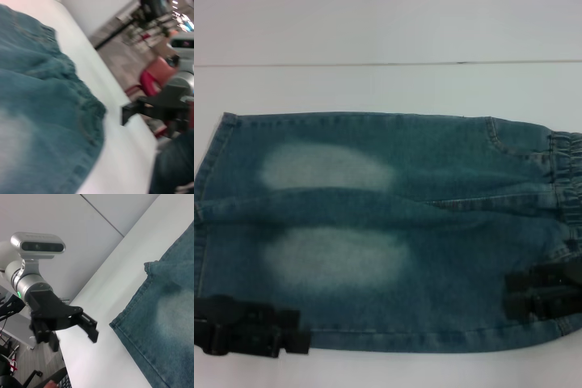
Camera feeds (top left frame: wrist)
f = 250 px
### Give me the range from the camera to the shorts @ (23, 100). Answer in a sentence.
The distance from the camera to the shorts @ (23, 100) is 30.3 cm.

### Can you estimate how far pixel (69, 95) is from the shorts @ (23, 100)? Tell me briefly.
The distance from the shorts @ (23, 100) to pixel (69, 95) is 10.9 cm.

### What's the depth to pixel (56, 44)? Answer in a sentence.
From the viewpoint of this photo, pixel (56, 44) is 53.2 cm away.

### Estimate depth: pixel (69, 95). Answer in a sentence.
From the look of it, pixel (69, 95) is 40.1 cm from the camera.

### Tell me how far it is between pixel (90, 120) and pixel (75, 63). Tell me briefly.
Pixel (90, 120) and pixel (75, 63) are 20.0 cm apart.

